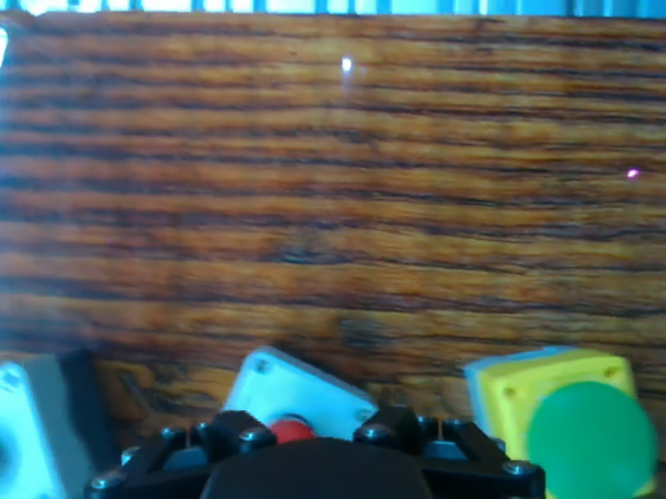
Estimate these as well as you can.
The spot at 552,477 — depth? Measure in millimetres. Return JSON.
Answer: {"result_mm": 305}
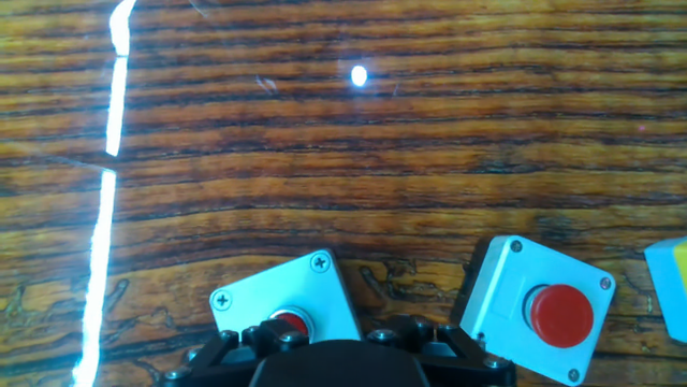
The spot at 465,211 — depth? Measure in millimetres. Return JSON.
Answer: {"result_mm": 371}
